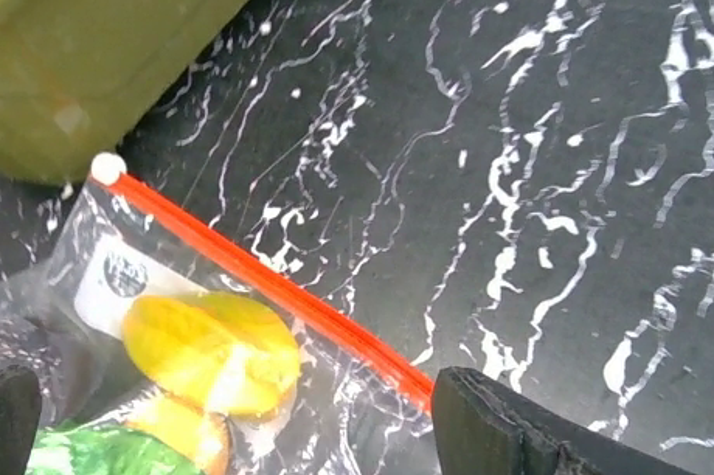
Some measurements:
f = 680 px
1. how much further forward from the jaw tips to the red-orange zipper located at [281, 291]
roughly 5 inches
2. Relative to my gripper, is the red-orange zipper located at [281, 291] on the left or the right?
right
